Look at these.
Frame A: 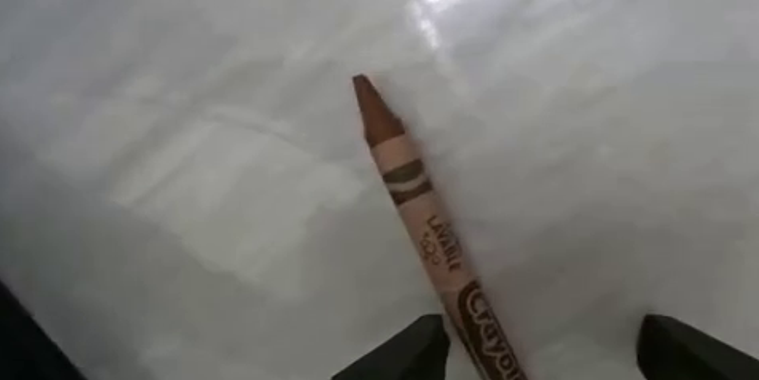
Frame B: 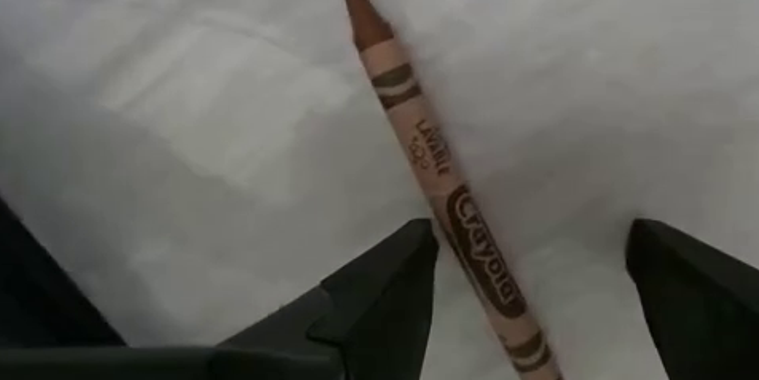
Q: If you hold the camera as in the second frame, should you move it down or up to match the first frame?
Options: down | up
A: up
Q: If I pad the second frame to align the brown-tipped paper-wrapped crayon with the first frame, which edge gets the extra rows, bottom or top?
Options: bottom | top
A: top
